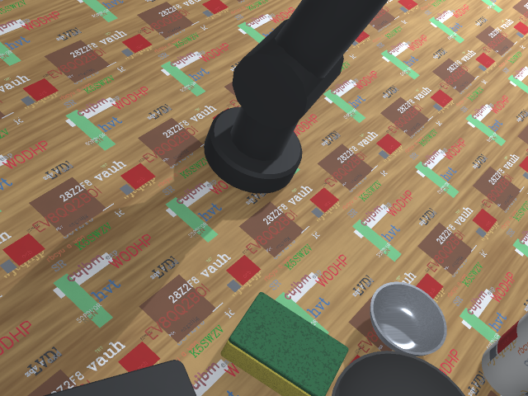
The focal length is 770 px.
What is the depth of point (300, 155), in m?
0.926
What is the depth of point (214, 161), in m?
0.897
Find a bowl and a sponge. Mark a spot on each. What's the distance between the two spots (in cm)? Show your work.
Bowl: at (407, 319), depth ≈ 85.9 cm
Sponge: at (284, 350), depth ≈ 74.5 cm
Difference across the image ≈ 14.1 cm
Depth difference = 85.9 − 74.5 = 11.4 cm
Distance = √(difference across the image² + depth difference²) = √(14.1² + 11.4²) = 18.1 cm
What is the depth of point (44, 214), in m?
0.798
